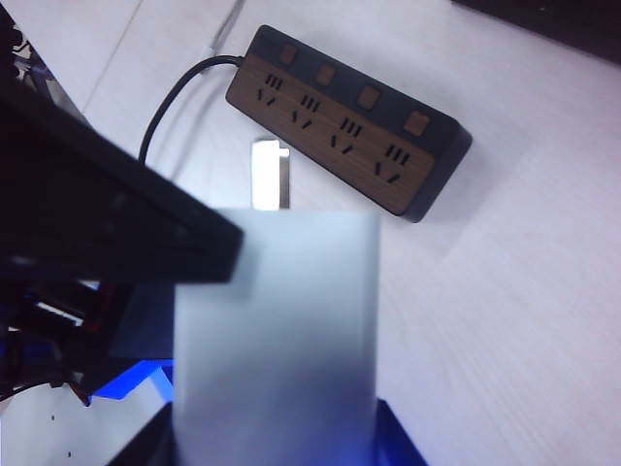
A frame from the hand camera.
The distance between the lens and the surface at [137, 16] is 51.0 centimeters.
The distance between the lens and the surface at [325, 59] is 32.4 centimeters.
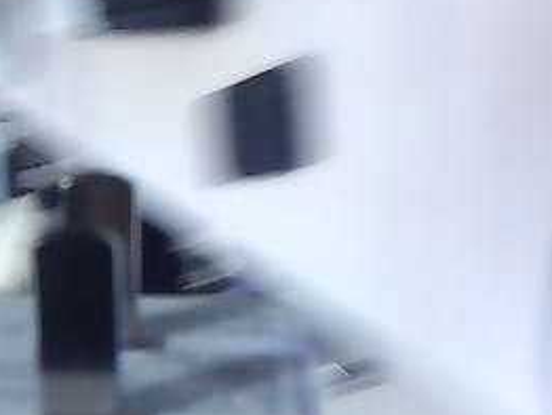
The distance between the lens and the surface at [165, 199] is 100.8 centimeters.
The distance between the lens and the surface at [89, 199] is 9.2 centimeters.
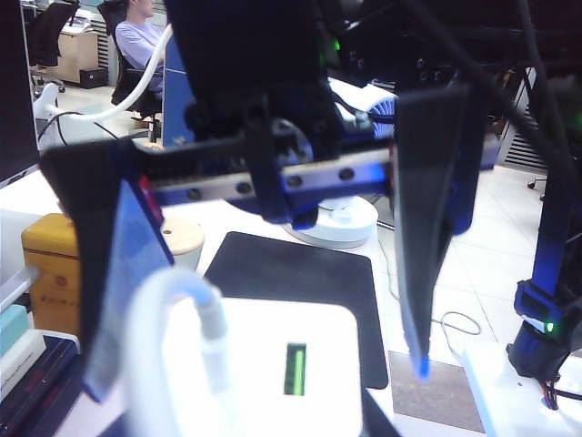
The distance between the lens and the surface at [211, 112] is 16.0 centimeters.
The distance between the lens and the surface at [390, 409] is 46.7 centimeters.
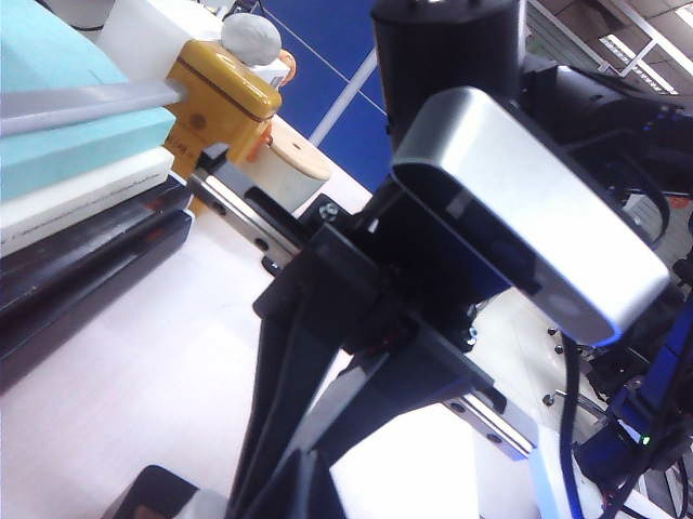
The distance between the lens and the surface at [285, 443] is 16.5 centimeters.
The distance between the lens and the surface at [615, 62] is 427.5 centimeters.
